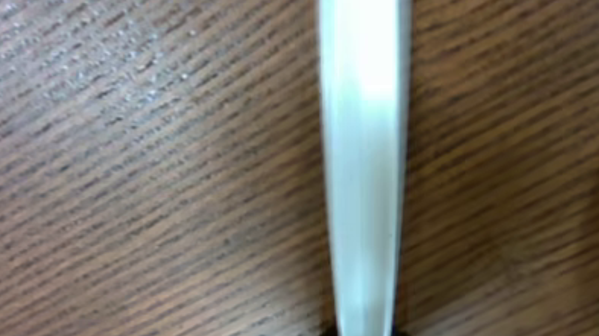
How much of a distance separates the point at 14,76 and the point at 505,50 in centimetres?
7.4

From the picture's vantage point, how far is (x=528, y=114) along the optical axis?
74 millimetres

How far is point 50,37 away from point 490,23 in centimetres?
6.4

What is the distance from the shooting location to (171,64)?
77 mm

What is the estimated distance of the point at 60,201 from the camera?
0.291ft

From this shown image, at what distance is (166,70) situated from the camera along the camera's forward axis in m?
0.078

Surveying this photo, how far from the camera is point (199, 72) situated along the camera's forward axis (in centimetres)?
7.7

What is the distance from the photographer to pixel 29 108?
0.082 metres

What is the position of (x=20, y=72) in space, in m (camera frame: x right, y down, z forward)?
(-0.041, -0.014, 0.080)

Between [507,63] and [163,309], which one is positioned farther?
[163,309]

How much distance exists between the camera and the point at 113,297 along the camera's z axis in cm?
9.6

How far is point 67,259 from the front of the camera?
3.68 inches

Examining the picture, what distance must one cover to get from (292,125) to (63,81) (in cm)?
3.5

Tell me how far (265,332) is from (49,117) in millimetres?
53

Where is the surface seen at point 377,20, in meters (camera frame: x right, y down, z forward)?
(0.011, -0.021, 0.071)

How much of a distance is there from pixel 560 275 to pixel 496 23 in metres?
0.048

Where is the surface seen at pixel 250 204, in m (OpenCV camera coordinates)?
(-0.008, 0.006, 0.086)

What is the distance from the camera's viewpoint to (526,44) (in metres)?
0.070

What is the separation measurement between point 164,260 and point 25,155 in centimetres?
2.8

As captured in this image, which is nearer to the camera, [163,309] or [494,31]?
[494,31]
